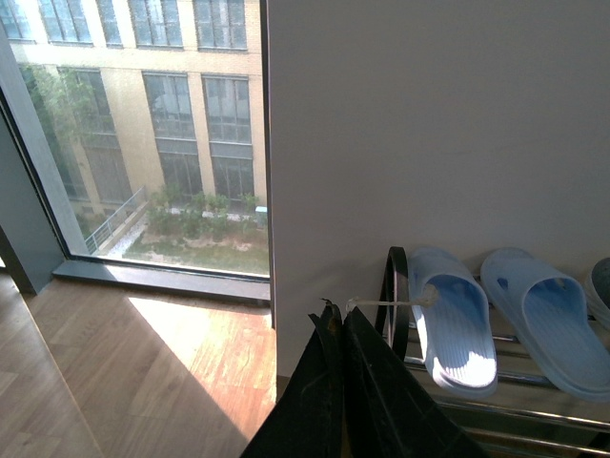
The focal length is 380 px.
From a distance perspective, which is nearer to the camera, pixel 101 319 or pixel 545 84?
pixel 545 84

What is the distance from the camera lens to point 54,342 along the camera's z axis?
4.761 ft

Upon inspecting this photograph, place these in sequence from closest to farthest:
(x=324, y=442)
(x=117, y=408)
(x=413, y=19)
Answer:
(x=324, y=442) → (x=413, y=19) → (x=117, y=408)

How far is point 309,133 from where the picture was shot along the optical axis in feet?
1.65

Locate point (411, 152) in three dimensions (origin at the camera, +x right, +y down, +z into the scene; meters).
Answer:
(0.141, -0.108, 0.501)

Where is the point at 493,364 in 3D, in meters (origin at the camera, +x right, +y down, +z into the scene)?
(0.208, 0.143, 0.417)

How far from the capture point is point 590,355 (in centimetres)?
41.6

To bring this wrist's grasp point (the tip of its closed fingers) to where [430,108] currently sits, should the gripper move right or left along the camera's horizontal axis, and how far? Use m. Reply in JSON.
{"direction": "right", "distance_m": 0.147}

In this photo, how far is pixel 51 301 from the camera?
1632mm

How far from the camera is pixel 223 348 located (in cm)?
143.7

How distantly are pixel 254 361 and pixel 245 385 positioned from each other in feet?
0.35

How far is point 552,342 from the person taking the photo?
43.0 cm

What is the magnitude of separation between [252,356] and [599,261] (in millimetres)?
1159

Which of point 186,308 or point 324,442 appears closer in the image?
point 324,442

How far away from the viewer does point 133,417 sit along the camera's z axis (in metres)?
1.20

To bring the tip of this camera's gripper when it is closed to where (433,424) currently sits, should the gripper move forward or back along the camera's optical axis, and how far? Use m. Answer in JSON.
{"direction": "back", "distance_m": 0.041}

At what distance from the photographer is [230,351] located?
1430mm

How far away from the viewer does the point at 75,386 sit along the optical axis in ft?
4.25

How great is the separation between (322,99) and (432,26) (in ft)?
0.48

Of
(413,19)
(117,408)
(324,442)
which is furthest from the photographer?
(117,408)

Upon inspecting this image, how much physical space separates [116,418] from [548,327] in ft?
4.13

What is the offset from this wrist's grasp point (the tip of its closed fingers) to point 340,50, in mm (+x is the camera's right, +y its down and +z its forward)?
(34, -238, 345)

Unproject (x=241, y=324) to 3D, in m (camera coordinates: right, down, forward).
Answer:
(-0.255, 0.368, 1.541)

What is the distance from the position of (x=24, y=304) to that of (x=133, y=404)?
77.9cm

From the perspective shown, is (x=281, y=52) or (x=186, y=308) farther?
(x=186, y=308)

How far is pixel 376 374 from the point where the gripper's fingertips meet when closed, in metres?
0.03

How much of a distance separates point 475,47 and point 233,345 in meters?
1.29
